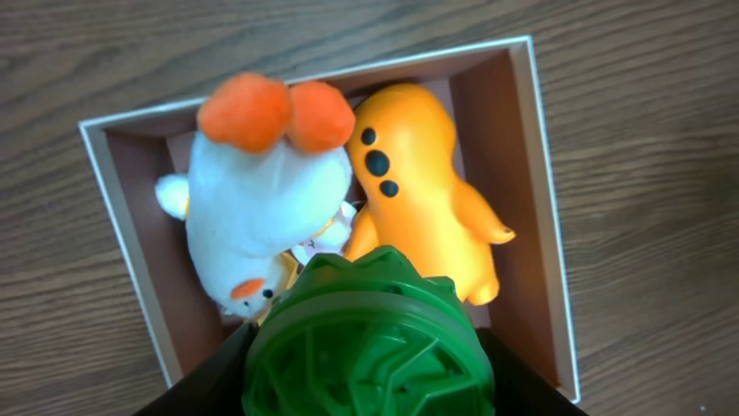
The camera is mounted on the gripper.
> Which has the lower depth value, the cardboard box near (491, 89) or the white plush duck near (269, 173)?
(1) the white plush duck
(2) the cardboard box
(1)
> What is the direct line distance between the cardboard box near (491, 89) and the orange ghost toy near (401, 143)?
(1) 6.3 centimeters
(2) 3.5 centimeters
(1)
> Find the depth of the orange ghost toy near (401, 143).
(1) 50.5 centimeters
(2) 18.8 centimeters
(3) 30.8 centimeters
(2)
